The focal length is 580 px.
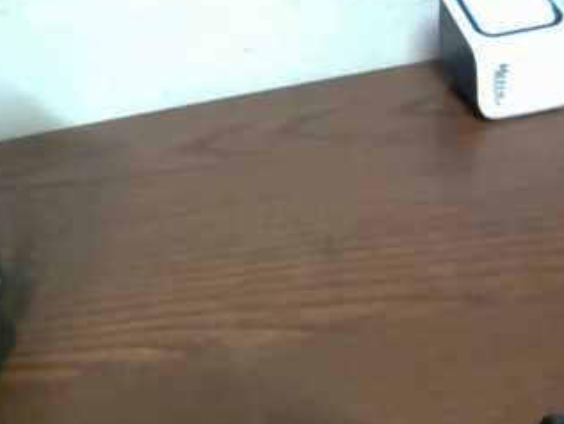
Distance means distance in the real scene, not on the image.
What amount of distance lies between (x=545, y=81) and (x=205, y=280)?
310mm

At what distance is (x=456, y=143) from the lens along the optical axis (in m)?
0.472

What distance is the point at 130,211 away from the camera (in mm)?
449

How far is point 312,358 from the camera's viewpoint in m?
0.307

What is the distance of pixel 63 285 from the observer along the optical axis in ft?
1.253

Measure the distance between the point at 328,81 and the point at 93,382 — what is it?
0.404m

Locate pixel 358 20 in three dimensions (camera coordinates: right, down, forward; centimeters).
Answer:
(7.4, -18.6, 57.9)

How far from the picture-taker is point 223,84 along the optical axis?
0.598 m

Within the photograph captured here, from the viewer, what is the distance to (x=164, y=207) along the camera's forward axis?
0.448m

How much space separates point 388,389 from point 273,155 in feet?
0.835

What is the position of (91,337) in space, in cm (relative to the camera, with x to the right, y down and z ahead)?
(-11.5, 7.5, 33.8)

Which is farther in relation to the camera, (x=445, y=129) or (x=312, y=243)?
(x=445, y=129)

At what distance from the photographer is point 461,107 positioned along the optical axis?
1.704ft

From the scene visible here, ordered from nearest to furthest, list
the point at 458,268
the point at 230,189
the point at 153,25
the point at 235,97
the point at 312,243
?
the point at 458,268 < the point at 312,243 < the point at 230,189 < the point at 153,25 < the point at 235,97

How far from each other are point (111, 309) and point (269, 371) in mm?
117

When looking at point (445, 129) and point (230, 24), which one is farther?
point (230, 24)

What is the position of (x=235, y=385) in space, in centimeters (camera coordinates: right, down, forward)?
(-2.4, 9.1, 29.7)

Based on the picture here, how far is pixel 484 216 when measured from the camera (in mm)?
391

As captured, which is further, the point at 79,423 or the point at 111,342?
the point at 111,342

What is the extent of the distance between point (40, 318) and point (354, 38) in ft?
1.322

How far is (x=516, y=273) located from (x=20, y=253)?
34.0 cm

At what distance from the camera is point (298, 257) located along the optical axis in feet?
1.241

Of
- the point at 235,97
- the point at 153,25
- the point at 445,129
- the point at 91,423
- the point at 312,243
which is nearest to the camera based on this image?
the point at 91,423
